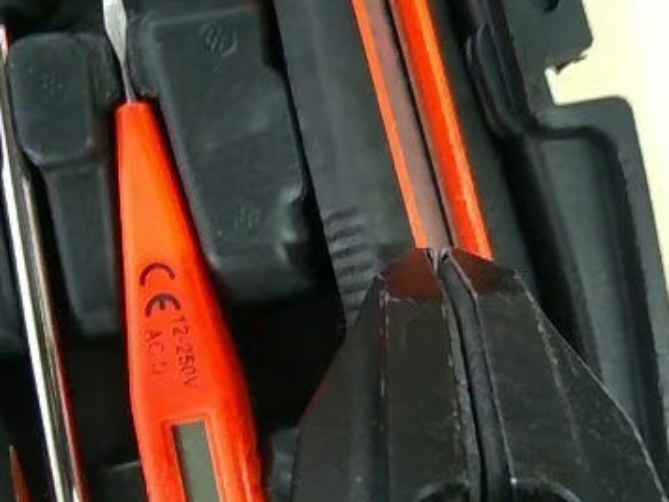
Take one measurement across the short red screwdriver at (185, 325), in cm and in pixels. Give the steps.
Actual span ≈ 1.4 cm
Endpoints: (126, 337), (223, 319)
Span in the image = sqrt((223 - 126)^2 + (337 - 319)^2) = 99 px
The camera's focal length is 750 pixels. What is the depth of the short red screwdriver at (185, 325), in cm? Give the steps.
Distance from the camera = focal length * actual span / span in the image = 750 * 1.4 / 99 = 10.6 cm
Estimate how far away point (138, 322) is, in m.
0.105
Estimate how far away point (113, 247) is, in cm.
10.9
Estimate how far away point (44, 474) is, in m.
0.110
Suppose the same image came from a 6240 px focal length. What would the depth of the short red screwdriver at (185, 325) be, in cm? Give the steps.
Distance from the camera = focal length * actual span / span in the image = 6240 * 1.4 / 99 = 88.2 cm
